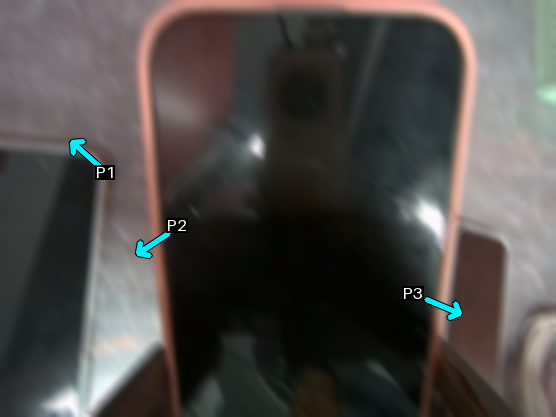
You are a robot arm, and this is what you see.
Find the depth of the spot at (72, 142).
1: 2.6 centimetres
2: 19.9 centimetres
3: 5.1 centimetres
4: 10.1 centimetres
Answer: 2
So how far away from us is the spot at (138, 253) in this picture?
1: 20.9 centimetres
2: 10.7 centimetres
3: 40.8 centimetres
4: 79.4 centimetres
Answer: 1
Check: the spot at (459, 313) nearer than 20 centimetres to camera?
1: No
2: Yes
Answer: 1
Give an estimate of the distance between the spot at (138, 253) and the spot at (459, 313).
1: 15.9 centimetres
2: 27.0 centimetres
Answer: 2
